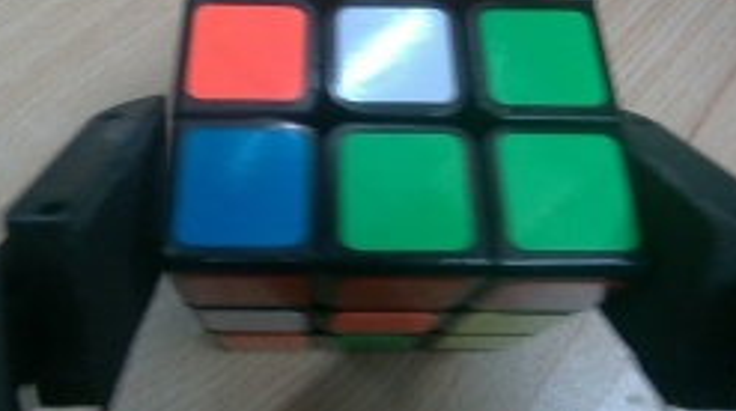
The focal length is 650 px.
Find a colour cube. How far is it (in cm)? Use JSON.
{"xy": [400, 215], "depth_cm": 7.2}
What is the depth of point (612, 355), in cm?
11.9
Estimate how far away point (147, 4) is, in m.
0.155
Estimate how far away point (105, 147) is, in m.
0.081
